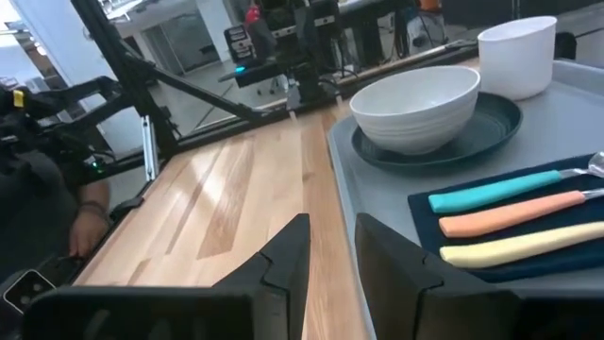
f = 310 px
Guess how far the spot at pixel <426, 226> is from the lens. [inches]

about 10.9 inches

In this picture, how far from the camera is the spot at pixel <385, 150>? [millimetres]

about 411 millimetres

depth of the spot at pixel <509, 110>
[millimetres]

about 360 millimetres

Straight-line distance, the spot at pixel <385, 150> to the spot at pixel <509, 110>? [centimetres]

about 14.9 centimetres

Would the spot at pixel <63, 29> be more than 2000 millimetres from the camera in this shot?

yes

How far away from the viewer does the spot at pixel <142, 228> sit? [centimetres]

about 46.8 centimetres

